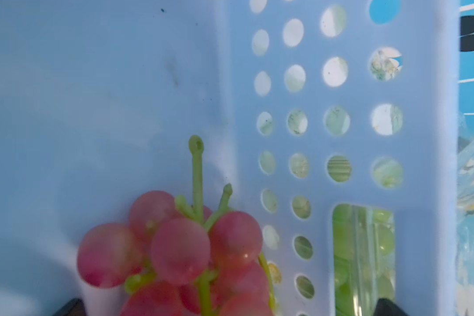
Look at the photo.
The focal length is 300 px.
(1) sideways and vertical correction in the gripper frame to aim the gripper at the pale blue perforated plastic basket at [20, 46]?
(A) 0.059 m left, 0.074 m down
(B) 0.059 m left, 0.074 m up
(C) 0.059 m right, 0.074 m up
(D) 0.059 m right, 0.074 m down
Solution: (B) 0.059 m left, 0.074 m up
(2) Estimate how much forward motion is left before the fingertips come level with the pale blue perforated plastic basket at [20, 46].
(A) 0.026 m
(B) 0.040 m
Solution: (A) 0.026 m
